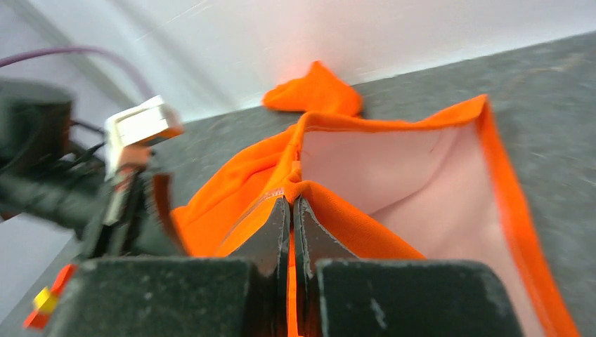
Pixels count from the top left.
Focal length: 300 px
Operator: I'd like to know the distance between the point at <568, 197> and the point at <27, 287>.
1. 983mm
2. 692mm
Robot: 1
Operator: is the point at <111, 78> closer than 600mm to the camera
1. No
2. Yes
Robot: 1
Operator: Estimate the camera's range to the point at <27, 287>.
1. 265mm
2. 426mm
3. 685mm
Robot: 3
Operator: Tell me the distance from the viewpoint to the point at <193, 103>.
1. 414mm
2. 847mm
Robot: 2
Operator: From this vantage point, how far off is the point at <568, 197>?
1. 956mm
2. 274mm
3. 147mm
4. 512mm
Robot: 2
